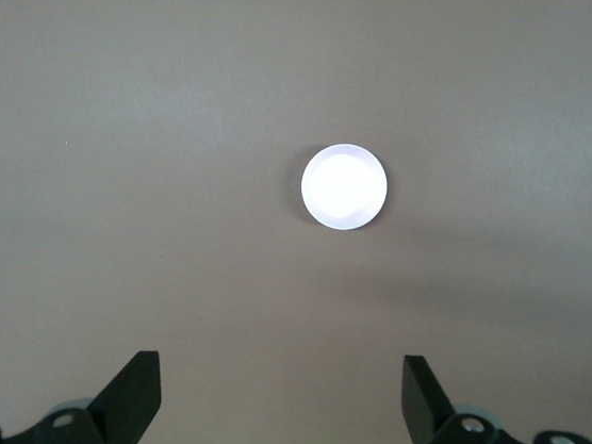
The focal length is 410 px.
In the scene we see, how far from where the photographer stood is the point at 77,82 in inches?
24.59

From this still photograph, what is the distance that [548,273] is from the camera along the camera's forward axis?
615mm

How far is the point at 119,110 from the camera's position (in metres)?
0.626

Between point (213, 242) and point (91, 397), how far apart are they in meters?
0.343

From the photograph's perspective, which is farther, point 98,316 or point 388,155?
point 98,316

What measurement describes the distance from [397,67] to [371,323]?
1.272ft

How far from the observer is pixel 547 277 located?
61.6 cm

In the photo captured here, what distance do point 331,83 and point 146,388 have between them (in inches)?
21.19

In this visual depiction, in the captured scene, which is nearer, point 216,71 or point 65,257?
point 216,71

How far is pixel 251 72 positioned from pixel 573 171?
0.497 metres

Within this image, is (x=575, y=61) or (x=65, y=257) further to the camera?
(x=65, y=257)

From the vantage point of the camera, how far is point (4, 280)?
675 mm

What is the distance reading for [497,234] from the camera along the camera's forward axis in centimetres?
61.3

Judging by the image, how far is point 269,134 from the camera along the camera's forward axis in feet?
2.026

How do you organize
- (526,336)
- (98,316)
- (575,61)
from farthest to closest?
(98,316)
(526,336)
(575,61)

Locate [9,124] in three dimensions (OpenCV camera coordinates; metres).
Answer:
(-0.439, -0.150, 0.640)

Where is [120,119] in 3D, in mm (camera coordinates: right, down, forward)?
(-264, -154, 628)

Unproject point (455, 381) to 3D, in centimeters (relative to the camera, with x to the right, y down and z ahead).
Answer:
(25.4, 25.5, 64.7)

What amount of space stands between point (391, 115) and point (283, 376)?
44.2 cm

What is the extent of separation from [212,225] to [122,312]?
0.682 ft

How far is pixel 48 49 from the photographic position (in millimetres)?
620

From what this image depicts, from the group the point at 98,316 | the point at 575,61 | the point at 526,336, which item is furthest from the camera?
the point at 98,316

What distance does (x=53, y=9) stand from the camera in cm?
61.2
